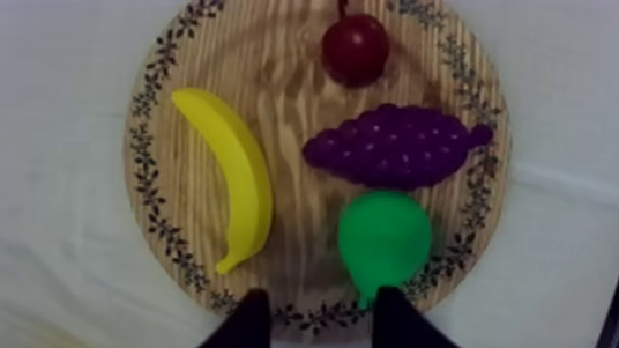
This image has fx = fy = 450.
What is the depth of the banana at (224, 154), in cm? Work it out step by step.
Actual size ≈ 13.9 cm
Endpoints: (208, 92), (251, 255)
Apparent size = √((251 - 208)² + (255 - 92)²) = 169 px
Depth = focal length · actual size / apparent size = 450 · 13.9 / 169 = 37.0 cm
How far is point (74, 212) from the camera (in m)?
0.413
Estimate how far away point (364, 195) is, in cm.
32.7
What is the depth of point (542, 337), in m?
0.357
